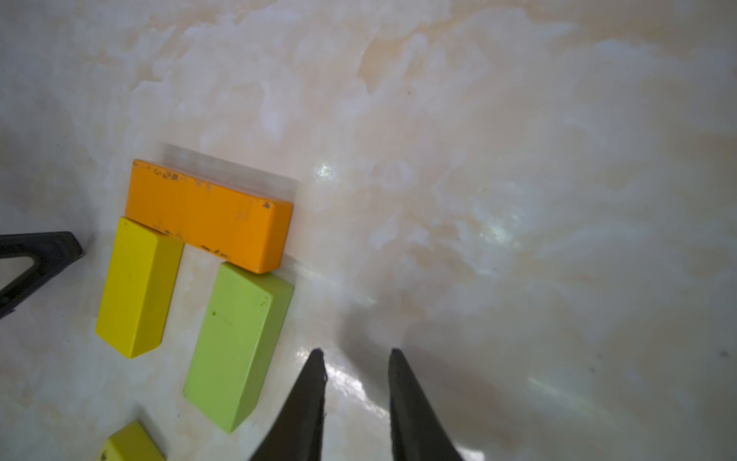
Operator: How far does the long orange block located at [226, 221] lie from the point of view of this shot? No need to be exact. Use a full sentence.
Robot: Looking through the camera, the long orange block located at [226, 221] is about 11 cm away.
Operator: Measure the straight-line distance from the short yellow block located at [147, 253] to the long orange block located at [226, 221]. No need to be exact. Use a full sentence.
Robot: The direct distance between the short yellow block located at [147, 253] and the long orange block located at [226, 221] works out to 5 cm.
Operator: Judging by the image, how wide do you think the long orange block located at [226, 221] is? No need to be exact. Use a full sentence.
Robot: In reality, the long orange block located at [226, 221] is 3 cm wide.
Operator: Next: overall length of the short yellow block located at [147, 253]. No need to be exact. Use a full sentence.
Robot: Along its longest axis, the short yellow block located at [147, 253] measures 6 cm.
